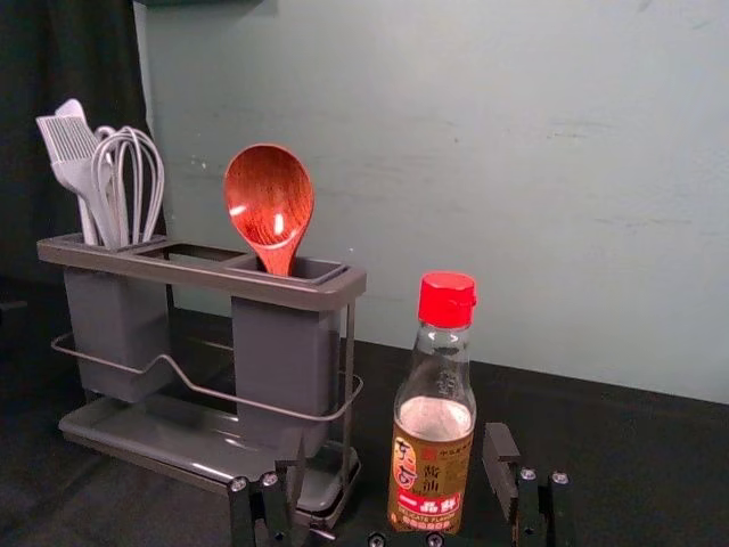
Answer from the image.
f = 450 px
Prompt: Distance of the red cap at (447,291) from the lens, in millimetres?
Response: 227mm.

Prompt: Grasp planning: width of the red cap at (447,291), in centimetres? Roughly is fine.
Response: 3cm.

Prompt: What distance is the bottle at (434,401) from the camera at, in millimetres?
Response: 246mm.

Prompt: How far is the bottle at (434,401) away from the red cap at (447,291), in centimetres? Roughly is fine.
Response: 6cm.

